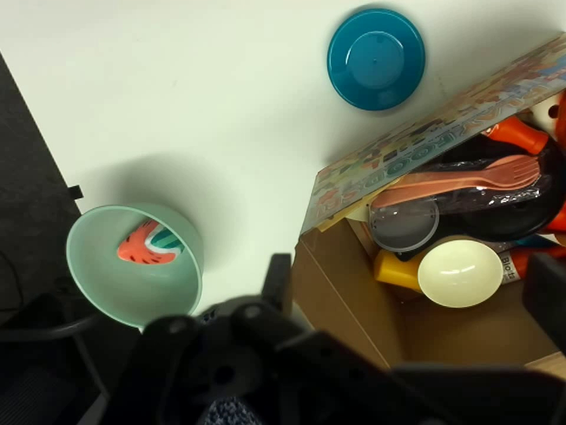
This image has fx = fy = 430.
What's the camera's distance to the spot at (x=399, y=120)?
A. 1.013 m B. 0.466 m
B
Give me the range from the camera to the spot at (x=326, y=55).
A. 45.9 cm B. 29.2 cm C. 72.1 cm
A
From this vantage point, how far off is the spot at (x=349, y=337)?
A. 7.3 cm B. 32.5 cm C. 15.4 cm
B
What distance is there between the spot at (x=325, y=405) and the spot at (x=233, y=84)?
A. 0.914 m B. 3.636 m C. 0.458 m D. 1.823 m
C
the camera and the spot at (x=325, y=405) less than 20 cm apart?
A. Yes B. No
A
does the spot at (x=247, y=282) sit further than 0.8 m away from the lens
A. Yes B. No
B
